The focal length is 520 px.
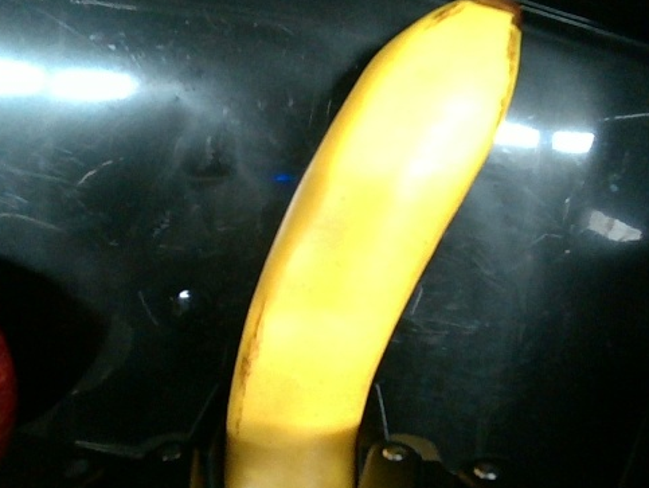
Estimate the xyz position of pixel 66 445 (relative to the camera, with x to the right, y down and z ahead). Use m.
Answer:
(-0.079, 0.062, 0.160)

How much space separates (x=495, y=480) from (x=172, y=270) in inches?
3.97

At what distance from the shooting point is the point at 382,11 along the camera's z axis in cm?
14.4

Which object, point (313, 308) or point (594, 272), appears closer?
point (313, 308)

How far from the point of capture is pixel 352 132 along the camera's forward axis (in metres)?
0.105

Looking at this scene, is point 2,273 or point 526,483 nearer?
point 526,483

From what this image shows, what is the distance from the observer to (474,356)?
16.2 centimetres

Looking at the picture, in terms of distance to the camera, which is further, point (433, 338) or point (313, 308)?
point (433, 338)

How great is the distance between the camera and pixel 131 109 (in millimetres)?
146

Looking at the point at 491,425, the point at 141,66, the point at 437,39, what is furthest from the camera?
the point at 491,425

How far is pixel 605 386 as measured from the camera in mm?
165

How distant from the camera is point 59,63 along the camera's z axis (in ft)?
0.470

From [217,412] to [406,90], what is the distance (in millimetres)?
97

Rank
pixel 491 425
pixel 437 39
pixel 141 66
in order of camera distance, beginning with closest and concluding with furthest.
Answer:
1. pixel 437 39
2. pixel 141 66
3. pixel 491 425

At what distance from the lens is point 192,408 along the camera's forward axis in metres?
0.161

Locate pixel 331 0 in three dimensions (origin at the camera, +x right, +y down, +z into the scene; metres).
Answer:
(0.002, -0.068, 0.143)

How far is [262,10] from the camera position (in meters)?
0.143

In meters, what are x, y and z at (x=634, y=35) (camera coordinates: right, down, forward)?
(0.090, -0.060, 0.147)

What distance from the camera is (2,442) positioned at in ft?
0.424

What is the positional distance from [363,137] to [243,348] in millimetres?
51

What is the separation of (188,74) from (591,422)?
164mm

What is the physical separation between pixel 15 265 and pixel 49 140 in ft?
0.124

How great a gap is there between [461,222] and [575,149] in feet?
0.132
